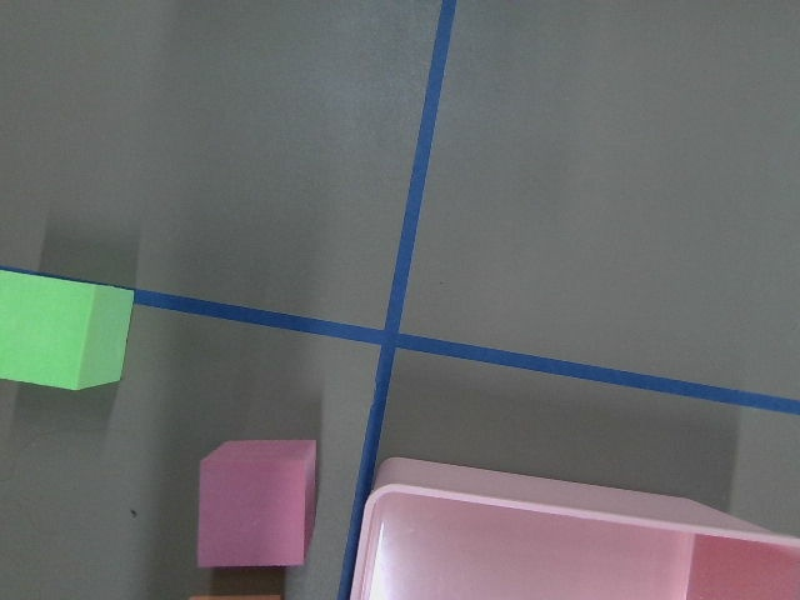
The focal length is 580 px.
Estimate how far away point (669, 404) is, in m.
0.41
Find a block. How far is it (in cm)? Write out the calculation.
Position in the image: (63, 328)
Edge pixels: (52, 385), (67, 281)
Size in pixels = √((67 - 52)² + (385 - 281)²) = 105 px
True size ≈ 5.9 cm
Depth = focal length × true size / size in pixels = 580 × 5.9 / 105 = 32.6 cm
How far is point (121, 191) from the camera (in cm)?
38.9
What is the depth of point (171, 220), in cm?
39.0
